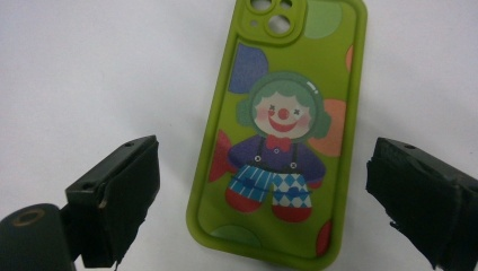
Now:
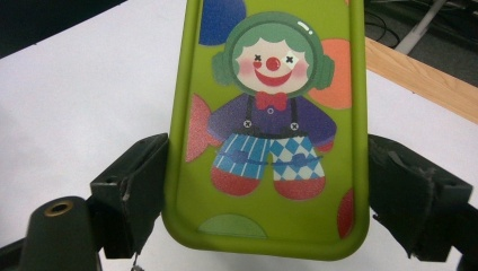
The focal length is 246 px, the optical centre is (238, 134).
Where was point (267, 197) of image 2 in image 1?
moved
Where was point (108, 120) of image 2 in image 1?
[68, 82]
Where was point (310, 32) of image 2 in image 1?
moved
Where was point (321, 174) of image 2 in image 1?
moved
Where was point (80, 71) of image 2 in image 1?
out of view
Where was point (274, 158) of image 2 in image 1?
moved
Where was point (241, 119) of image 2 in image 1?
moved
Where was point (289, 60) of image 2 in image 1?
moved
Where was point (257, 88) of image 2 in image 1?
moved
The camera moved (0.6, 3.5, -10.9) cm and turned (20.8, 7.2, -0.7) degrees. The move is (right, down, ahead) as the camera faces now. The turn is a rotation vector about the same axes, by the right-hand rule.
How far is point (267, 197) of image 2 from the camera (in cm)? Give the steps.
Match in image 1: it moved, so can't triangulate
Depth ~ 8.1 cm
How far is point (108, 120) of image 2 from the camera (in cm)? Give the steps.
Match in image 1: (68, 82)
Lens distortion: small
Corrected for the turn = (68, 82) rotated by (-20.8, -7.2, 0.7) degrees = (20, 169)
Shift in x = 20 - 108 = -88 px
Pixels from centre = 20 - 238 = -218 px
Depth = (focal length * move right - pixels from centre * move ahead) / shift = (246 * 0.6 - (-218) * (-10.9)) / (-88) = (147.6 - 2376.2) / (-88) = -2228.6 / (-88) = 25.3 cm
